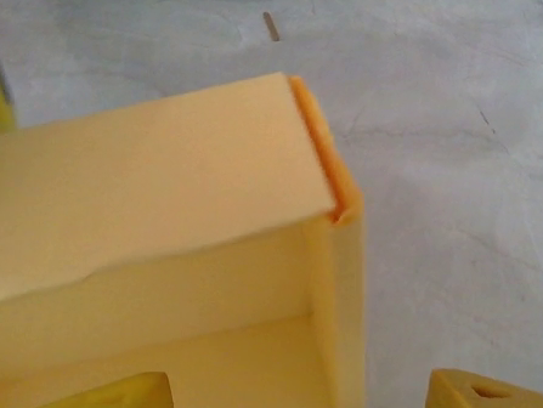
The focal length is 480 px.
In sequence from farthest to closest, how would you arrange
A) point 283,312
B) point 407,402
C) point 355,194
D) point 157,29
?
1. point 157,29
2. point 283,312
3. point 407,402
4. point 355,194

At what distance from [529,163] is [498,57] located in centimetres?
8.5

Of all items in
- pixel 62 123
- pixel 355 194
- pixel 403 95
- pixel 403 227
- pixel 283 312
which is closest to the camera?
pixel 355 194

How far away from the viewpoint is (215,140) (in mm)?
91

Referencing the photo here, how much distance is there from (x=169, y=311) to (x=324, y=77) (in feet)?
0.562

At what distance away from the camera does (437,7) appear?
306 millimetres

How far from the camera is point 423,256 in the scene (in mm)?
182

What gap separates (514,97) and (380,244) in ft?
0.381

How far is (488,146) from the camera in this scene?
21.7cm

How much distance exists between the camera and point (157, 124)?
9.6cm

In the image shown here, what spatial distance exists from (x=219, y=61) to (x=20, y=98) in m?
0.127

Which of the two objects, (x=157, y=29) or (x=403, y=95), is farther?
(x=157, y=29)

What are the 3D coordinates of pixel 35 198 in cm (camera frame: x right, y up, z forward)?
(-4.3, 0.1, 8.9)

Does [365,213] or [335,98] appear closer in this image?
[365,213]

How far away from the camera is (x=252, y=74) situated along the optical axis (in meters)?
0.284

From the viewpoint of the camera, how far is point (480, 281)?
0.562ft

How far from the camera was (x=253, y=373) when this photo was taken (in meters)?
0.161

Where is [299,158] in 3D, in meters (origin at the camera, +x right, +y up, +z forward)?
(0.005, 0.008, 0.085)

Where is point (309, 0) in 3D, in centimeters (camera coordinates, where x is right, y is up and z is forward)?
(2.7, 14.3, 33.7)

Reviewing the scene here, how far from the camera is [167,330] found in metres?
0.164

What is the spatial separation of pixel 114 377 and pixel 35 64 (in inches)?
9.77

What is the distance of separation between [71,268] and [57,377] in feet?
0.374

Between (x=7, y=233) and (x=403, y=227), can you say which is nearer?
(x=7, y=233)
